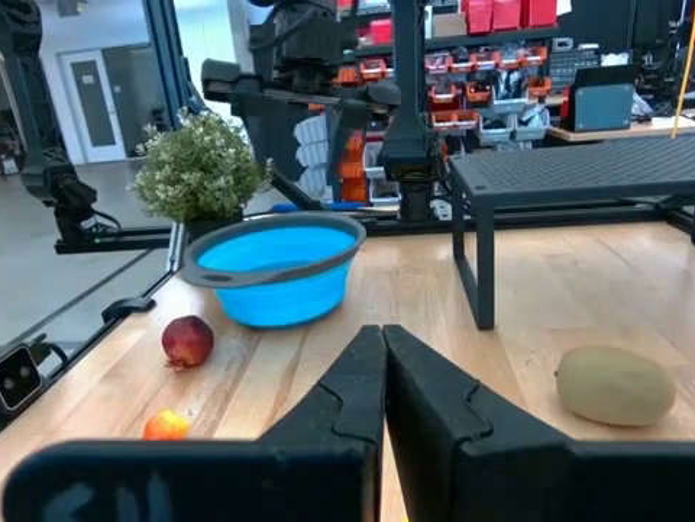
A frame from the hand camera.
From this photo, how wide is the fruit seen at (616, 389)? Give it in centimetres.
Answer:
Maybe 4.9 cm.
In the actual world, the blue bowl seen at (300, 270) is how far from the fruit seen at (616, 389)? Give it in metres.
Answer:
They're about 0.265 m apart.
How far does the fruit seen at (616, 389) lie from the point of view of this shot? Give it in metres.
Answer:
0.308 m, roughly.
